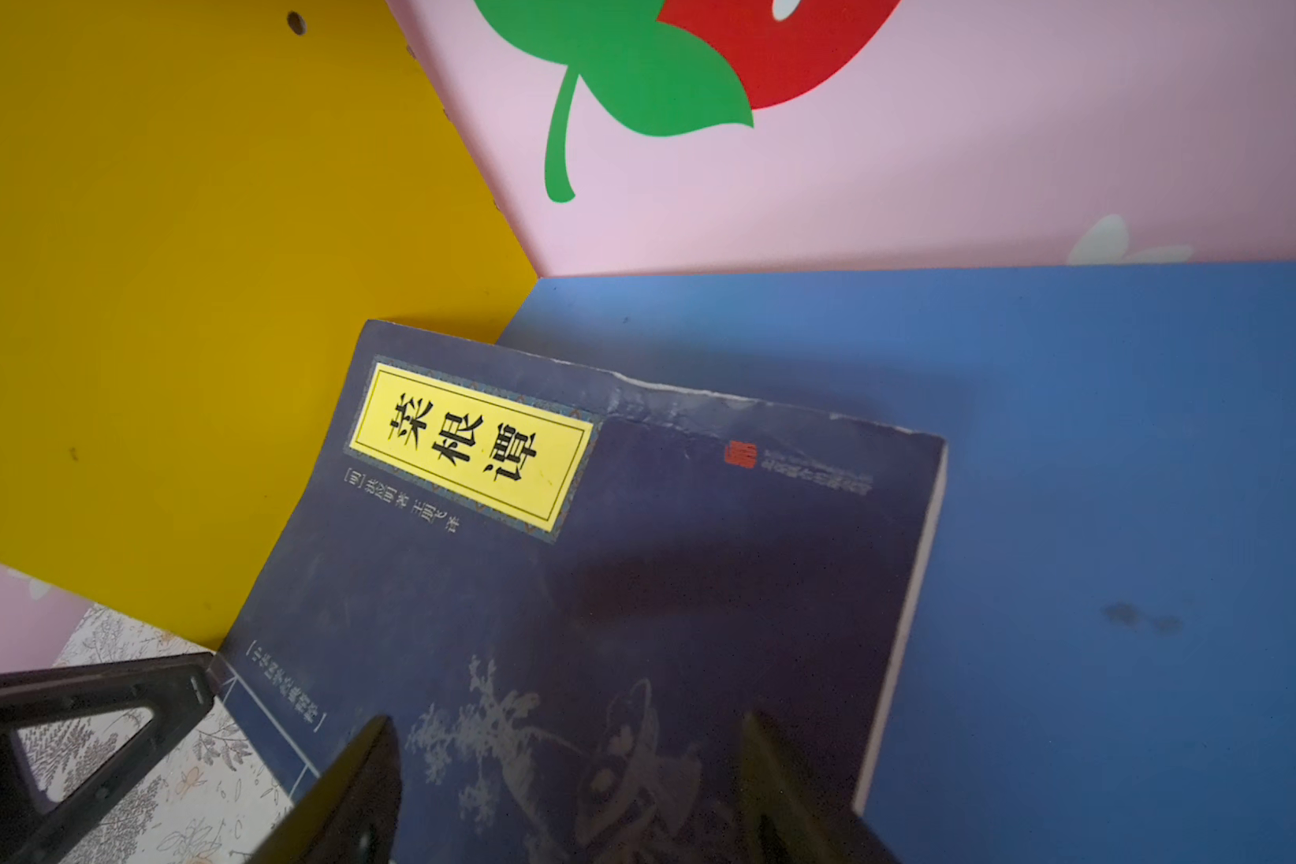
| the rectangular yellow title label width | 29 millimeters |
| the rectangular yellow title label depth estimate | 152 millimeters |
| 3D distance between the rectangular yellow title label located at x=495, y=448 and the cover located at x=579, y=560 | 42 millimeters |
| measured depth of the cover | 127 millimeters |
